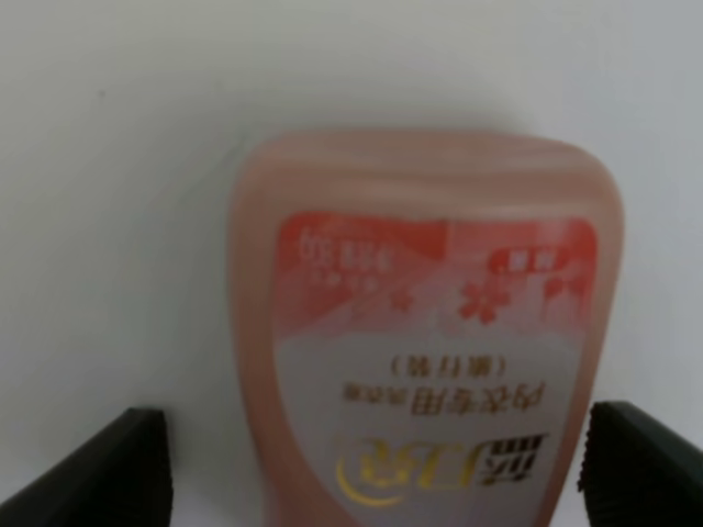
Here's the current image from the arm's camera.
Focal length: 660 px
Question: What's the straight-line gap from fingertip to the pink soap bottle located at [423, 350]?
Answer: 0.044 m

